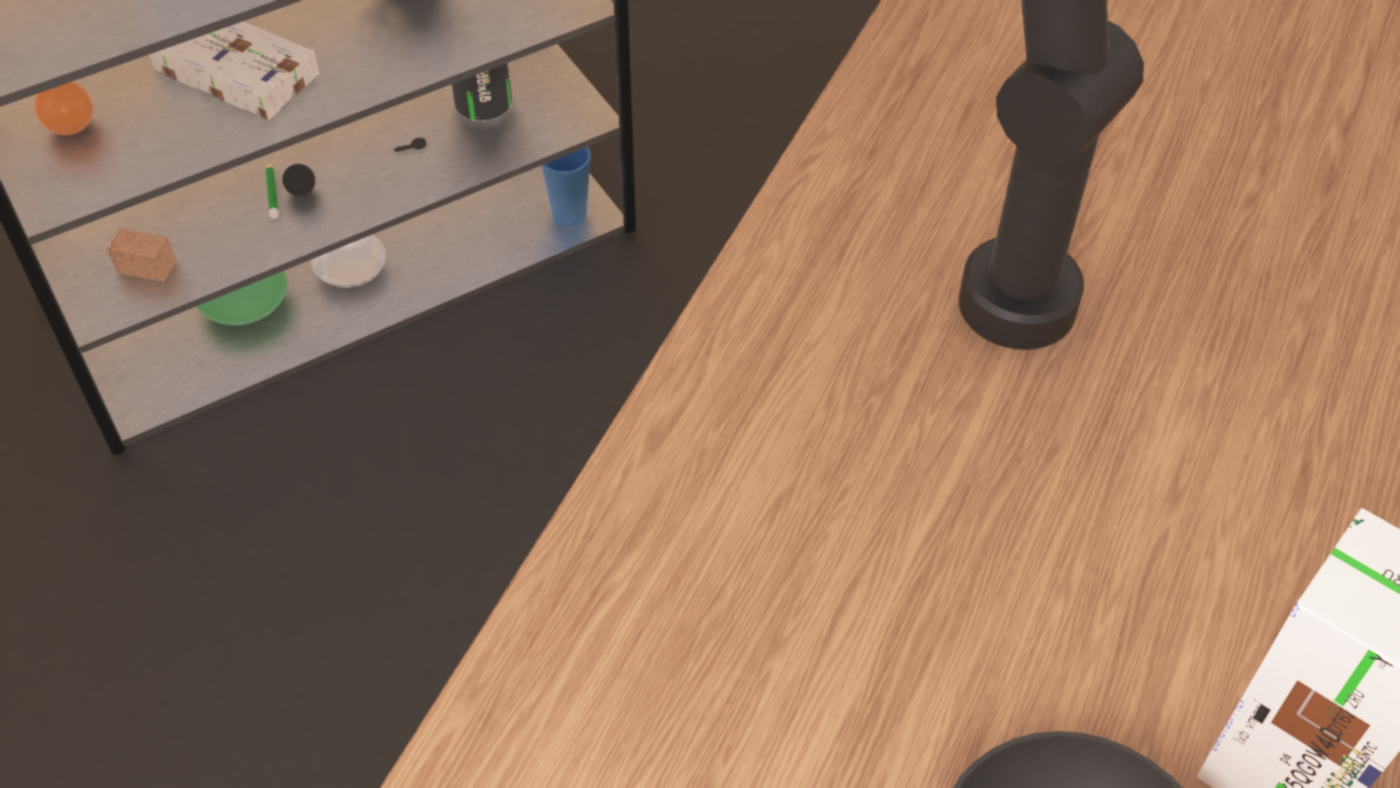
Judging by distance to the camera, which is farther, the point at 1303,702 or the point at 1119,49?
the point at 1119,49

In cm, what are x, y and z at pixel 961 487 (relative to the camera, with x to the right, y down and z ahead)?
(16.5, 5.9, 102.0)

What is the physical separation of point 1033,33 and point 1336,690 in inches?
15.50

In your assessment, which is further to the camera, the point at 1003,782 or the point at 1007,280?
the point at 1007,280

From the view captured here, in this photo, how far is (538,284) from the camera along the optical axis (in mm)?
2147

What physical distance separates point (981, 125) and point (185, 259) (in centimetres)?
107.4

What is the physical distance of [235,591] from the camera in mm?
1853

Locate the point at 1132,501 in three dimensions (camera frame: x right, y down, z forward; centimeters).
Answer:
(27.2, 6.8, 101.4)

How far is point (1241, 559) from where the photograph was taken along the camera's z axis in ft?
3.24

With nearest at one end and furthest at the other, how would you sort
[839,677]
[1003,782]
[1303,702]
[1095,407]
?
[1303,702] → [1003,782] → [839,677] → [1095,407]

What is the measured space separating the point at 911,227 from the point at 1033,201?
166 millimetres

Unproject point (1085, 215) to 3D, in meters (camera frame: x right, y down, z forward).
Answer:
(0.279, -0.129, 1.168)

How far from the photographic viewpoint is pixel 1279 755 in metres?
0.83

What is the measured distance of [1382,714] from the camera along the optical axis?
0.76 m

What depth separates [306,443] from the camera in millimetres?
1984

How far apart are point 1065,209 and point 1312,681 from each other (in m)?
0.35

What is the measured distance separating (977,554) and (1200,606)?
0.14 m

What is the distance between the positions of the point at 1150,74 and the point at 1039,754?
2.013 feet

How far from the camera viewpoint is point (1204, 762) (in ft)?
2.90

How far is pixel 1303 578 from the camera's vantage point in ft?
3.21

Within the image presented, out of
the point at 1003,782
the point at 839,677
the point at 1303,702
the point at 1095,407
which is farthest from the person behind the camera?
the point at 1095,407

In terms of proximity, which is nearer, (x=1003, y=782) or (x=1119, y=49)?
(x=1003, y=782)

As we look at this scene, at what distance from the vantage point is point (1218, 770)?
0.88m
